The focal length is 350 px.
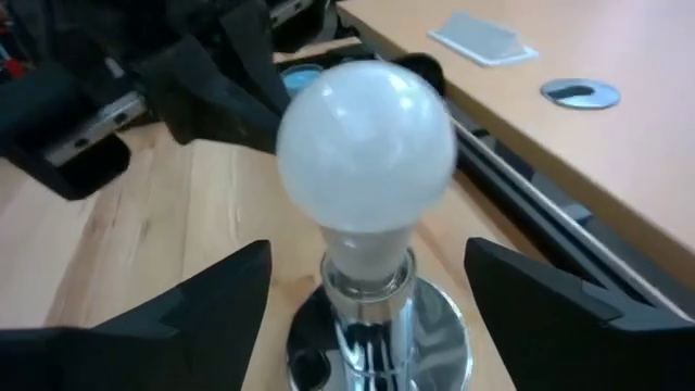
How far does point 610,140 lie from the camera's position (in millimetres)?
311

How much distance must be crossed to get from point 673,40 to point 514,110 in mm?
294

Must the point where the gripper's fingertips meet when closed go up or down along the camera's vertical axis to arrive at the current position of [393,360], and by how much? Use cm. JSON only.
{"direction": "down", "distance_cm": 5.9}

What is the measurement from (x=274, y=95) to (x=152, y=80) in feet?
0.169

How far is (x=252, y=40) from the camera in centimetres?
16.9

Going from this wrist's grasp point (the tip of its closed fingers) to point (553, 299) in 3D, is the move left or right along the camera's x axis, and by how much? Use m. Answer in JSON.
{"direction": "right", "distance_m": 0.032}

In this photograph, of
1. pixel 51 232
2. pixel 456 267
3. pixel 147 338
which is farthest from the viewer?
pixel 51 232

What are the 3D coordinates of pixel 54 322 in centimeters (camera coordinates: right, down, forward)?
(-19.6, 8.7, 23.6)

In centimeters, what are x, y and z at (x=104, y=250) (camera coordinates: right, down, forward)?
(-19.6, 4.7, 28.6)

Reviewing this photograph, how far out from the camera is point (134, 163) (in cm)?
38.8

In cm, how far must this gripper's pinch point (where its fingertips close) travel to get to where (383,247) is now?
0.3

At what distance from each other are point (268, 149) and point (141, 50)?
0.071 meters

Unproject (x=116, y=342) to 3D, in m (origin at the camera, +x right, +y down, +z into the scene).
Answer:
(-0.027, 0.018, 0.042)

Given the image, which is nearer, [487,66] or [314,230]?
[314,230]

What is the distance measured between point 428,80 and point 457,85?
0.118ft

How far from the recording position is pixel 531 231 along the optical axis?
0.246 m

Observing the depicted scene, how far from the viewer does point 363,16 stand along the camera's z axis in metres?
0.731

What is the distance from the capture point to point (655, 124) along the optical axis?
32.2 cm

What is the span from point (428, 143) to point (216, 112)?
4.45 inches

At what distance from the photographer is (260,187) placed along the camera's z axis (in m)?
0.328

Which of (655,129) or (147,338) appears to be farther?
(655,129)

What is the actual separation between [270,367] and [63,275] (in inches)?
7.57

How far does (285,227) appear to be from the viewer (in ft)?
0.928

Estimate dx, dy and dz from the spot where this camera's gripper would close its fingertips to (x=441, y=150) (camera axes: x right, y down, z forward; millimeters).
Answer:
(15, -30, -14)

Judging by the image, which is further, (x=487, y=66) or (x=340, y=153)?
(x=487, y=66)

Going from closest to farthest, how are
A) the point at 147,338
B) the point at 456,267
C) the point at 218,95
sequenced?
the point at 147,338
the point at 218,95
the point at 456,267

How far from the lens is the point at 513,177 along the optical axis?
270mm
